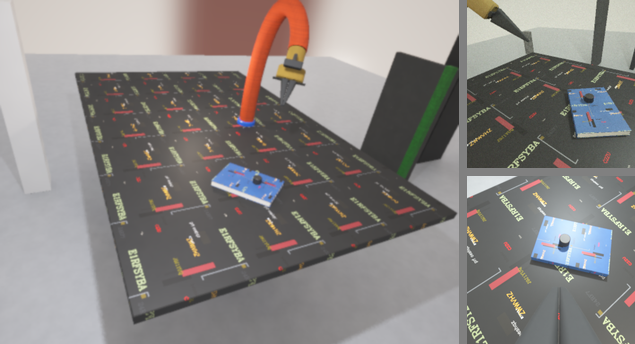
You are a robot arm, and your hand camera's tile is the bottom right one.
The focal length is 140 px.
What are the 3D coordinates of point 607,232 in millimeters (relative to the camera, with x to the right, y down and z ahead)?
(179, -88, 430)

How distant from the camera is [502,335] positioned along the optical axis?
1.112 feet

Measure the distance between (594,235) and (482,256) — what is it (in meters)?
0.340

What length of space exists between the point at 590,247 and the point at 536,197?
0.918 ft

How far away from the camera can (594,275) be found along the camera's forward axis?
39.5 centimetres

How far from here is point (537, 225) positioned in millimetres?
462

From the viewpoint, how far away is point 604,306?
1.186ft

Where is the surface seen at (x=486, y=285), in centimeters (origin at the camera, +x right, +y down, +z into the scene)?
(-17.2, 6.9, 38.5)

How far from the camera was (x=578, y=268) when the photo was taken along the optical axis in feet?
1.270

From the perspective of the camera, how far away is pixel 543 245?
1.347ft

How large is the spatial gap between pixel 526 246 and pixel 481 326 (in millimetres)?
236

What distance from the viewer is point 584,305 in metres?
0.364

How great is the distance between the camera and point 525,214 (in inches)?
18.92

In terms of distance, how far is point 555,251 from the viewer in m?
0.404

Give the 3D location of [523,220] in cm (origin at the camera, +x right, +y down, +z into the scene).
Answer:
(-8.9, -13.1, 46.9)

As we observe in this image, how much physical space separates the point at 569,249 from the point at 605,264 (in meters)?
0.111
